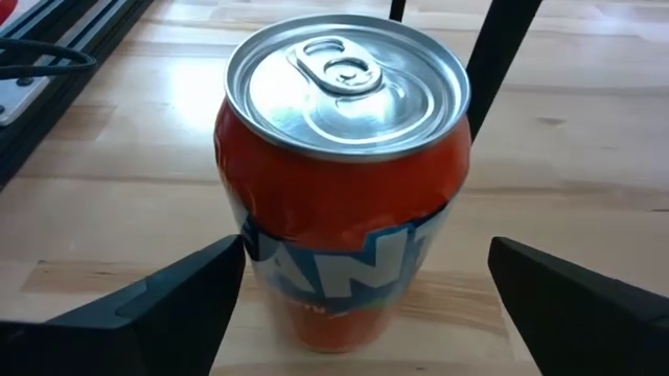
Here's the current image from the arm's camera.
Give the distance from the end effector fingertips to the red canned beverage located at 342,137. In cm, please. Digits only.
4.8
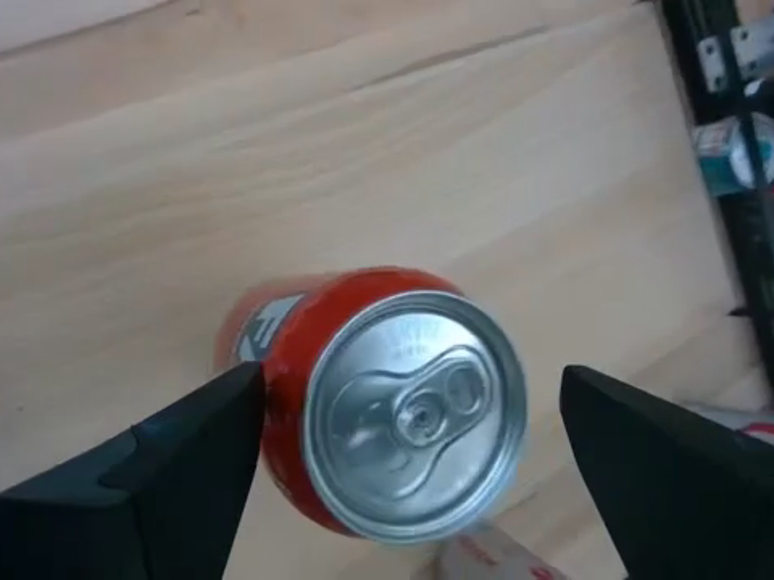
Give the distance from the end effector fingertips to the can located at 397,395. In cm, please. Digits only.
0.5
